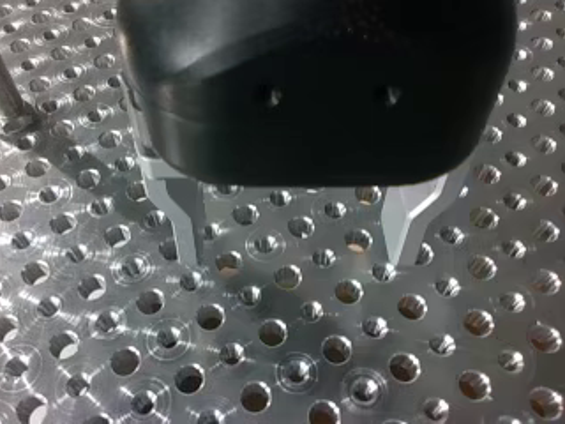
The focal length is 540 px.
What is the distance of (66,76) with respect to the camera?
224 mm

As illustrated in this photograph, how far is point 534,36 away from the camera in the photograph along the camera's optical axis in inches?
9.68

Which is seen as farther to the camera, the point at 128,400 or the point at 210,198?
the point at 210,198

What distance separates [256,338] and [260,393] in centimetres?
1.6

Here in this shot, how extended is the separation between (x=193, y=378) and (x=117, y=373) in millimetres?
23

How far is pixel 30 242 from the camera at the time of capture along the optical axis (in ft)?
0.589

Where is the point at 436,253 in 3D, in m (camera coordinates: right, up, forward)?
(0.051, -0.014, 0.181)

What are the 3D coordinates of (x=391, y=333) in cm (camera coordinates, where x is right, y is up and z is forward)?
(3.3, -3.7, 16.5)

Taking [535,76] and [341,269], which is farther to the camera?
[535,76]

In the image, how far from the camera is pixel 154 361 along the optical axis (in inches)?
6.20

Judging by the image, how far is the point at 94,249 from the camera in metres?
0.178

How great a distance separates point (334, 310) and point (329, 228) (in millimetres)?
30

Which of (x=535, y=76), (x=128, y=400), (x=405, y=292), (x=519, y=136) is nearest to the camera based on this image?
(x=128, y=400)

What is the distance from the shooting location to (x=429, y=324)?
0.549ft

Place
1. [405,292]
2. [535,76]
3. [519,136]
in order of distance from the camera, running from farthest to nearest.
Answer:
1. [535,76]
2. [519,136]
3. [405,292]

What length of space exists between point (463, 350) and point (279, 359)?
0.181 feet

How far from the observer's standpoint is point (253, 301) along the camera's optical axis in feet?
0.562

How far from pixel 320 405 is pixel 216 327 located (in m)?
0.039

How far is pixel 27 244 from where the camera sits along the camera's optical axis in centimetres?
17.9

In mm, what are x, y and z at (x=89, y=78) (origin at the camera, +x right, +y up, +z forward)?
(-81, 56, 224)

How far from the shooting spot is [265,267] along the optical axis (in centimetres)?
17.6

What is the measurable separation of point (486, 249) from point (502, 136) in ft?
0.174

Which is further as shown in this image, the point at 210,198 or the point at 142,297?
the point at 210,198
